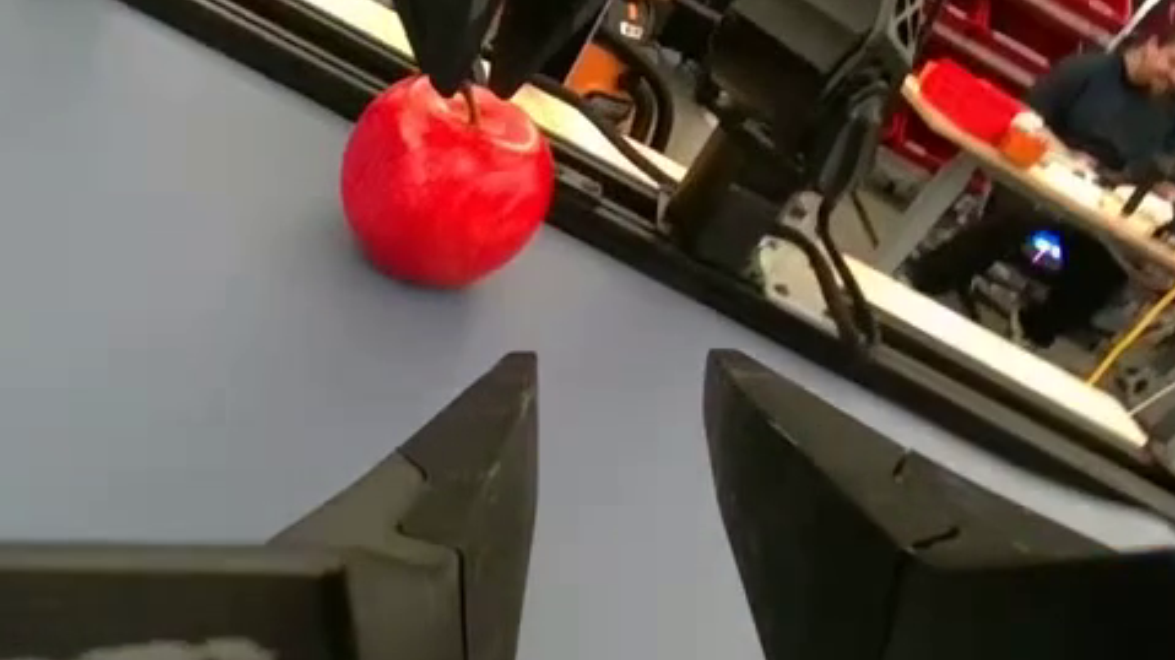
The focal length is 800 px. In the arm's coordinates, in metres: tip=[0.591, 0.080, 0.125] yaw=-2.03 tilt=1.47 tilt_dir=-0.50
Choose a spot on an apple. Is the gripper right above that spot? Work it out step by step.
Apple: at (447, 182)
Spot straight below the gripper: below the picture
Offset right in the picture ~ -0.025 m
Offset up in the picture ~ 0.171 m
Picture right, in the arm's axes = (cos(yaw), sin(yaw)) = (cos(-2.03), sin(-2.03)) = (-0.443, -0.896)
Picture up, in the arm's axes = (-sin(yaw), cos(yaw)) = (0.896, -0.443)
Move = offset right * picture right + offset up * picture up = -0.025 * (-0.443, -0.896) + 0.171 * (0.896, -0.443) = (0.164, -0.053) m
Goal = tip + move = (0.591, 0.080) + (0.164, -0.053) = (0.755, 0.027) m
Distance to move = sqrt(0.164**2 + (-0.053)**2) = 0.172 m
Lined up (within 0.02 m)? 0.172 >= 0.02, so no
